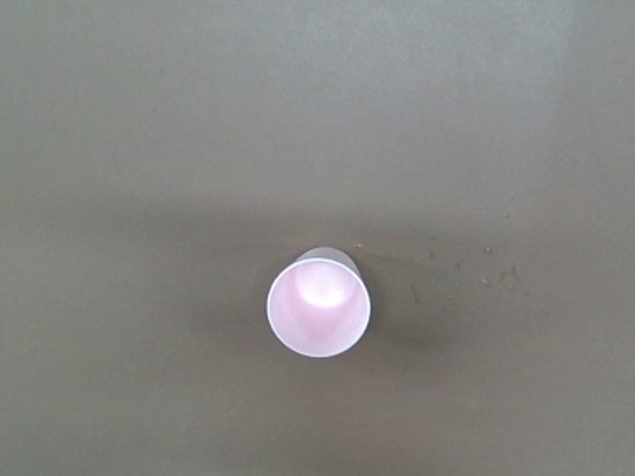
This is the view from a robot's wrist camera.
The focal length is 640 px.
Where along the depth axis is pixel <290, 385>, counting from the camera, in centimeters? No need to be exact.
58cm
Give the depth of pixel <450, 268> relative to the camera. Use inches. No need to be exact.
21in
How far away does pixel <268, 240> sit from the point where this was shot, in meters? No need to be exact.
0.55m
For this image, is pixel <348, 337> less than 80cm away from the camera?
Yes
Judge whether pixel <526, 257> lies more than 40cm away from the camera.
Yes
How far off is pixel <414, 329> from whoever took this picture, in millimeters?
557mm
